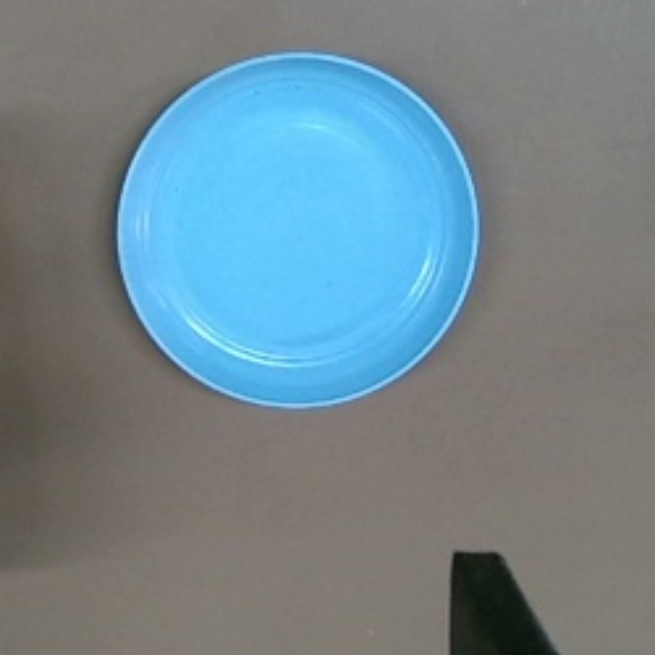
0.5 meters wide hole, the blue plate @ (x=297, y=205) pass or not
yes
